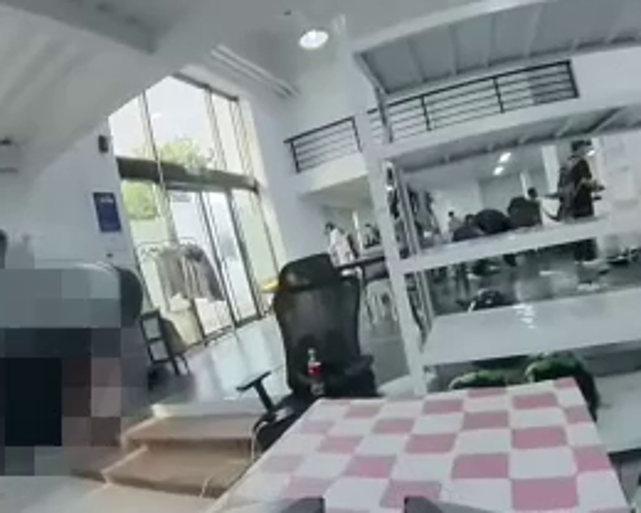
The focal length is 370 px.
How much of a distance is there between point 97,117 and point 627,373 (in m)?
3.689

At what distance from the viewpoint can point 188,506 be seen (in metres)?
1.705

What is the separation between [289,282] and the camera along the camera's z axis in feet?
6.391

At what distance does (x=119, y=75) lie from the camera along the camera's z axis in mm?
2369

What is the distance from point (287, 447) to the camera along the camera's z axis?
0.669 metres

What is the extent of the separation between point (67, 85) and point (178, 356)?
2.720m

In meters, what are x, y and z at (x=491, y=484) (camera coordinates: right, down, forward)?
(0.223, 0.296, 0.402)

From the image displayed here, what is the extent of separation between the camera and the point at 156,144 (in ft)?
15.051

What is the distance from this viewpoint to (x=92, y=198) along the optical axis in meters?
3.508

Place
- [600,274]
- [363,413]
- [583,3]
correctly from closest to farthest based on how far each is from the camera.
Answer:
[363,413], [583,3], [600,274]

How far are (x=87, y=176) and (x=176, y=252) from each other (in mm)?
1342

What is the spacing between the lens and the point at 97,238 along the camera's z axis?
3470mm

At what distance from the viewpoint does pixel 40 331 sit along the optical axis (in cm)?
12.5

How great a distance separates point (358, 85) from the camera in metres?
1.334

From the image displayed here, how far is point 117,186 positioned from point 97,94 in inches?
58.66

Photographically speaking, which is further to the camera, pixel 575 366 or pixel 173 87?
pixel 173 87

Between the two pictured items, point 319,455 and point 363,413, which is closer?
point 319,455

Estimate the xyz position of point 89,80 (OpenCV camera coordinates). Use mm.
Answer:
(-1613, -1264, 2407)

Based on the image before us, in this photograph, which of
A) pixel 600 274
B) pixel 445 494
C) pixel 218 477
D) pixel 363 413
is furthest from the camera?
pixel 600 274

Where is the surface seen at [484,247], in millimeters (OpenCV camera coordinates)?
(554, -40, 1206)

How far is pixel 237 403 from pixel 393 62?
228.4cm

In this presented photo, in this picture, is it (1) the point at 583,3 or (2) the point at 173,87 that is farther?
(2) the point at 173,87

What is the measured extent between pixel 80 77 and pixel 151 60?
602 mm
